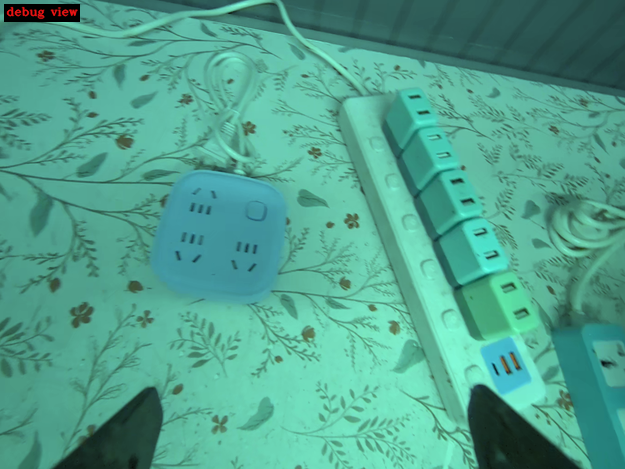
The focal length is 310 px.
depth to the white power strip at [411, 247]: 27.6 centimeters
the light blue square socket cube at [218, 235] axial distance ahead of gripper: 15.7 centimeters
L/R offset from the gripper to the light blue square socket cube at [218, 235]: left by 7.3 centimeters
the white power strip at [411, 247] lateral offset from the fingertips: right by 8.9 centimeters
